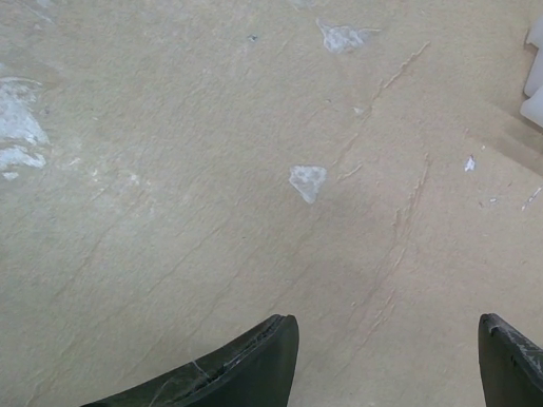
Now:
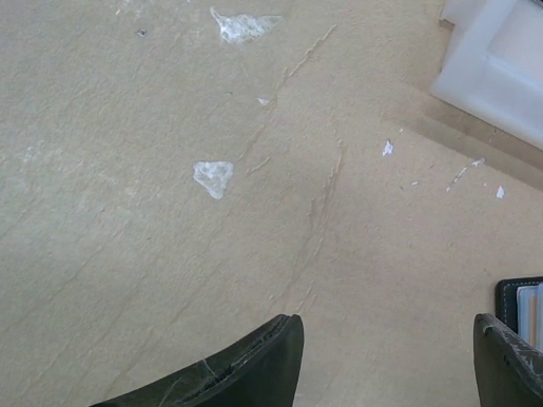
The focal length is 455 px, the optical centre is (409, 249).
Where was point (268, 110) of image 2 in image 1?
[362, 119]
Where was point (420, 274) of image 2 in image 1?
[492, 290]
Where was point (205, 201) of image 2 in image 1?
[298, 205]
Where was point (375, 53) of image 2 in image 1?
[464, 71]
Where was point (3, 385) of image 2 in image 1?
[99, 373]
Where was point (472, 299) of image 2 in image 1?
[540, 318]
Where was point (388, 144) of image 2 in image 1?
[470, 160]
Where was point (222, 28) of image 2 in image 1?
[326, 38]
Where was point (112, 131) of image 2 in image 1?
[218, 130]
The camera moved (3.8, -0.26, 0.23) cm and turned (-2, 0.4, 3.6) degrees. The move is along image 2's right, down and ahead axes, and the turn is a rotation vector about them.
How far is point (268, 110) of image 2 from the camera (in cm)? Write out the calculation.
Match in image 1: (362, 119)
Lens distortion: small
Without the rotation = (362, 119) rotated by (2, -0.4, -3.6) degrees = (350, 105)
Parallax in x = 350 − 268 = 82 px
Pixels from centre = 350 − 409 = -59 px
Depth = (focal length × move right − pixels from centre × move ahead) / parallax = (455 × 3.8 − (-59) × 0.23) / 82 = (1729 − (-13.57)) / 82 = 1742.57 / 82 = 21.3 cm
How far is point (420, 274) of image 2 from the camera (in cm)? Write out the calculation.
Match in image 1: (492, 290)
Lens distortion: small
Without the rotation = (492, 290) rotated by (2, -0.4, -3.6) degrees = (490, 269)
Parallax in x = 490 − 420 = 70 px
Pixels from centre = 490 − 409 = 81 px
Depth = (focal length × move right − pixels from centre × move ahead) / parallax = (455 × 3.8 − 81 × 0.23) / 70 = (1729 − 18.63) / 70 = 1710.37 / 70 = 24.4 cm
